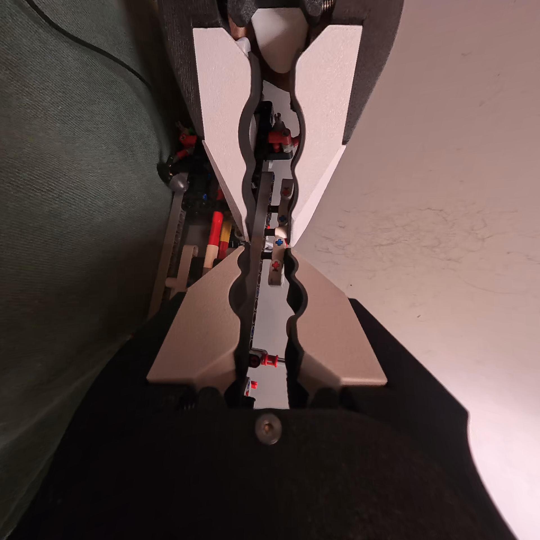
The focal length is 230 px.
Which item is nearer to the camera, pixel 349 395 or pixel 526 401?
pixel 349 395

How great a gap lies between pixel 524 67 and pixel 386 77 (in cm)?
12.3

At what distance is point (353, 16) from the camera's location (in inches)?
3.35

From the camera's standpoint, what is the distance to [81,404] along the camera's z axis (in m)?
0.057

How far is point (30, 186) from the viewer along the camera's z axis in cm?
8.1

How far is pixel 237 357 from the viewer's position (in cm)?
7.1

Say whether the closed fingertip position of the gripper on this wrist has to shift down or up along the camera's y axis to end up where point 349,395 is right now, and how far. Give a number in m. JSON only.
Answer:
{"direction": "down", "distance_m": 0.048}

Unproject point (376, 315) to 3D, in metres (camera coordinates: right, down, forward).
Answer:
(0.088, 0.038, 0.188)

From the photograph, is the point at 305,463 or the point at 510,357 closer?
the point at 305,463

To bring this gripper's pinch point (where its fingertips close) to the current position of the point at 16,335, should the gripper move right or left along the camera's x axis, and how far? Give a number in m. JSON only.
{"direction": "left", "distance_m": 0.091}

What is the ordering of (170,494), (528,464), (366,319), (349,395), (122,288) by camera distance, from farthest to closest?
(528,464)
(122,288)
(366,319)
(349,395)
(170,494)

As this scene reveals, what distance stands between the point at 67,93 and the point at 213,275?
92mm

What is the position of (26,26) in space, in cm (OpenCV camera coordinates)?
(-8.1, -8.1, 7.6)

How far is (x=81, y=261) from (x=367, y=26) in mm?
151

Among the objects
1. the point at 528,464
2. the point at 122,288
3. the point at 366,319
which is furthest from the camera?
the point at 528,464

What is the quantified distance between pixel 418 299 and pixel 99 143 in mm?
232

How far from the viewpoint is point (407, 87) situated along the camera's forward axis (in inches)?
8.46

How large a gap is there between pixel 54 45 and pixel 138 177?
0.175 feet

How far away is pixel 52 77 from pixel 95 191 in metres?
0.041

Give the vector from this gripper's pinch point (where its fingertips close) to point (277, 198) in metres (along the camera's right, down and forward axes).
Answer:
(0.007, -0.052, 0.056)

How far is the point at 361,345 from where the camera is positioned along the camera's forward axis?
0.239ft

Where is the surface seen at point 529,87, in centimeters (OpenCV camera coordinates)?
(23.6, -16.6, 20.6)

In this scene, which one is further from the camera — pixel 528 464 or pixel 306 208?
pixel 528 464

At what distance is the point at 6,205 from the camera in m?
0.076

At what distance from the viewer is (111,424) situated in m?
0.054

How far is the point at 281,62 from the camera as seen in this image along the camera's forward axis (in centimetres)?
11.9

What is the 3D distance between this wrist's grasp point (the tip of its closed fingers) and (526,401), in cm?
22.5
